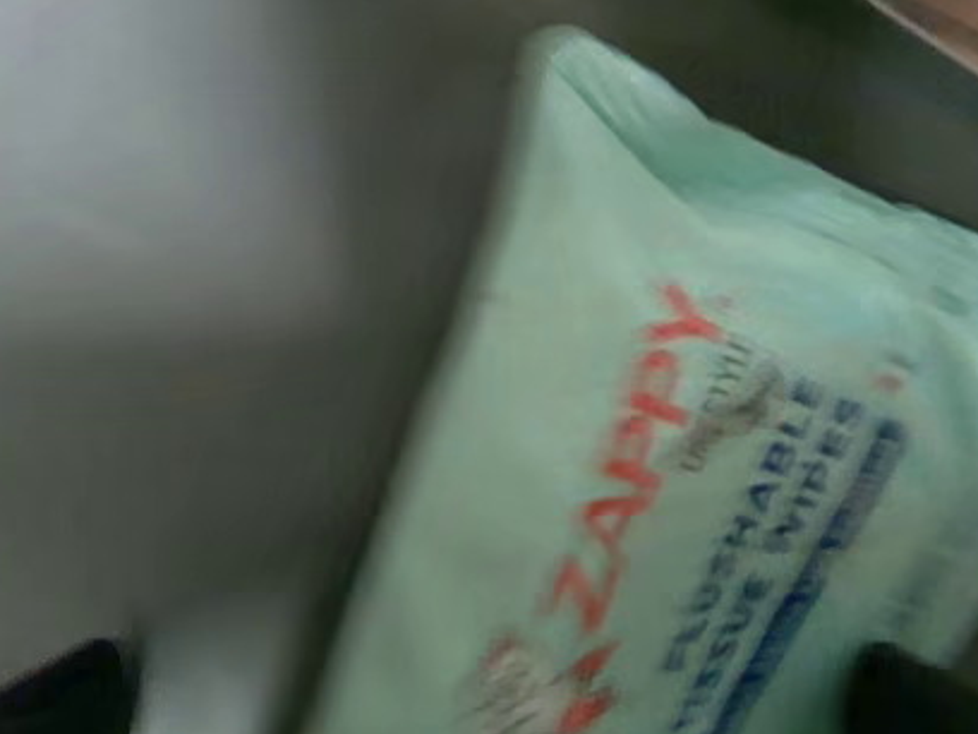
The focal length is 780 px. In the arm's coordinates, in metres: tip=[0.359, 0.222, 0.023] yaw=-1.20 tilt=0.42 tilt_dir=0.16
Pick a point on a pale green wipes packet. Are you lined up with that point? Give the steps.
Pale green wipes packet: pixel (773, 389)
Spot straight below the gripper: (470, 669)
Error right in the image ≈ 0.041 m
Error up in the image ≈ 0.038 m
Image right, in the arm's axes = (cos(yaw), sin(yaw)) = (cos(-1.20), sin(-1.20)) = (0.362, -0.932)
Image up, in the arm's axes = (-sin(yaw), cos(yaw)) = (0.932, 0.362)
Move = error right · image right + error up · image up = 0.041 · (0.362, -0.932) + 0.038 · (0.932, 0.362) = (0.050, -0.024) m
Goal = tip + move = (0.359, 0.222) + (0.050, -0.024) = (0.409, 0.198) m
Length of the move = √(0.050² + (-0.024)²) = 0.055 m
Lined up (within 0.02 m)? 0.055 ≥ 0.02, so no
